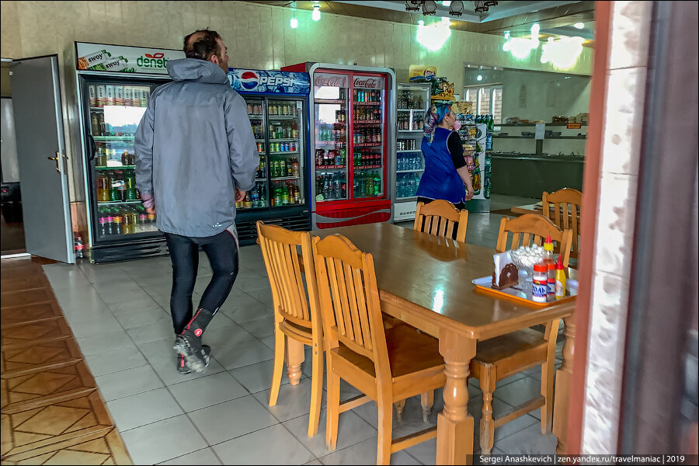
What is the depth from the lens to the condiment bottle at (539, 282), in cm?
204.5
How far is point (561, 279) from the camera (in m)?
2.13
